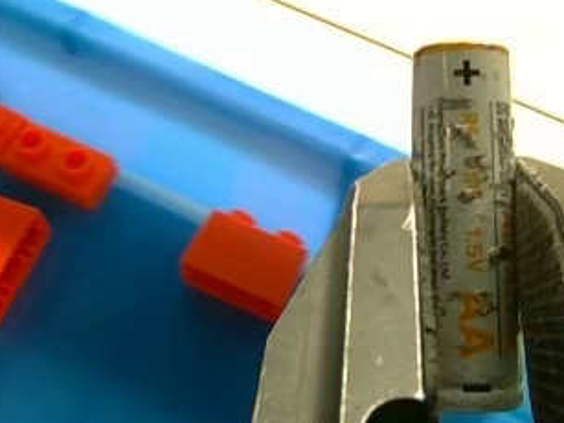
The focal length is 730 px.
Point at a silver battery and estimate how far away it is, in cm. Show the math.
Location: (463, 157)
Opposite edges: (458, 42), (471, 408)
Apparent span = sqrt((471 - 458)^2 + (408 - 42)^2) = 366 px
Physical span: about 4.7 cm
Depth = focal length * physical span / apparent span = 730 * 4.7 / 366 = 9.4 cm
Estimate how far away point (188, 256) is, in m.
0.200
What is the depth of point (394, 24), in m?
0.274
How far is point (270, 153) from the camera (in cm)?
19.4
